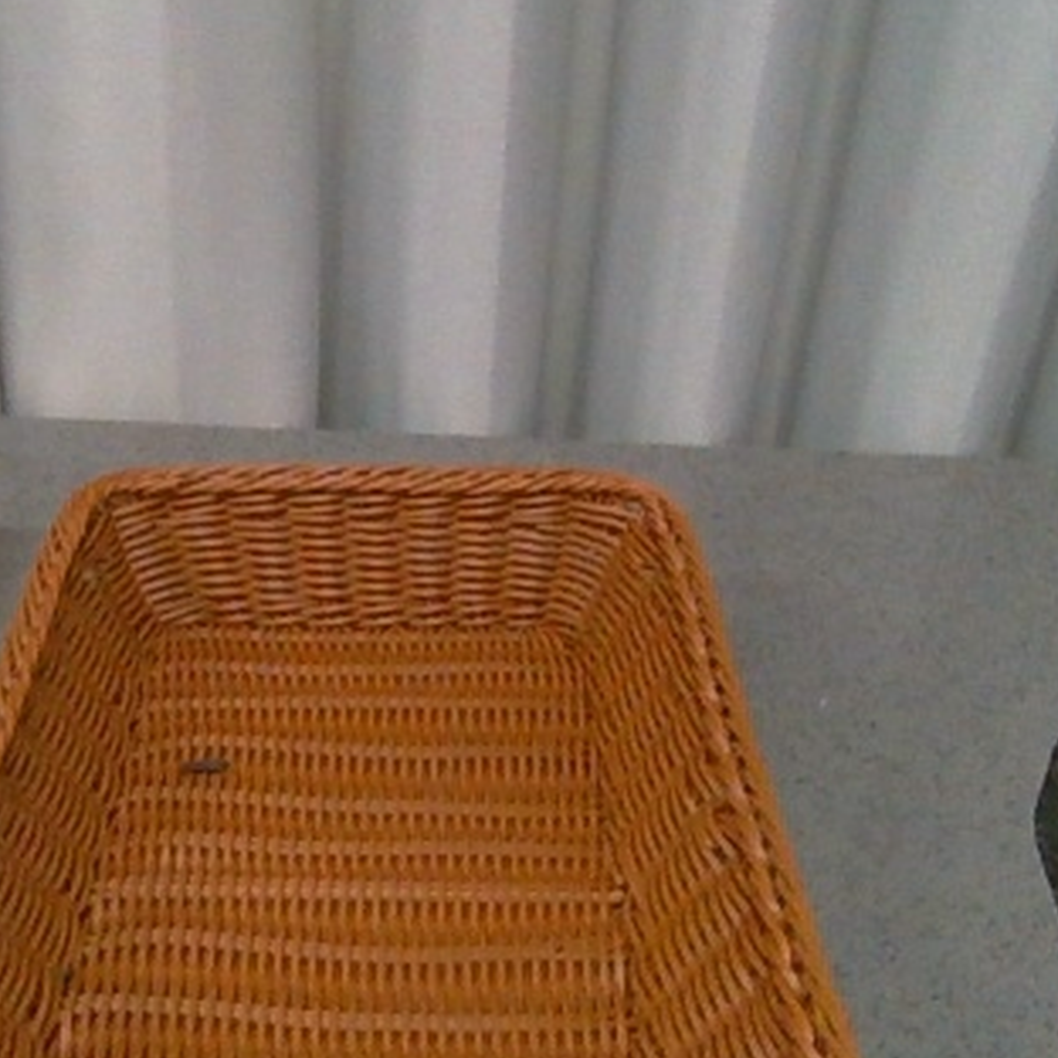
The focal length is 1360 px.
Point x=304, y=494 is 2.6 in above the table.
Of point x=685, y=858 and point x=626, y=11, point x=685, y=858 is lower.
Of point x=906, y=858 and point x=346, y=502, point x=346, y=502 is higher.
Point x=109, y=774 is 0.7 in above the table.
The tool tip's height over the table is 10.8 in.
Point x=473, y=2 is 8.9 in above the table.
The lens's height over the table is 13.5 in.
